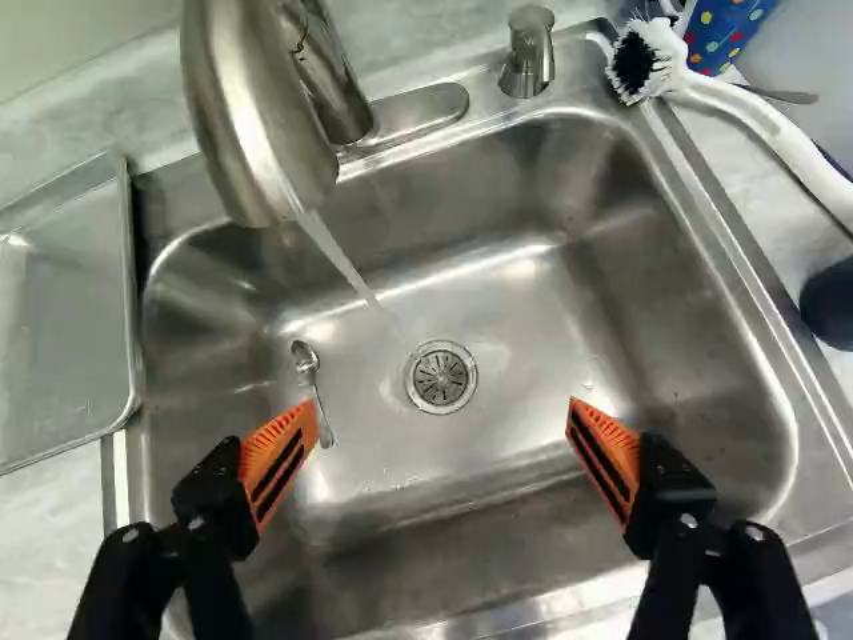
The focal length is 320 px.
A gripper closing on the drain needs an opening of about 11 cm.
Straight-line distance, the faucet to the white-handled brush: 41 cm.
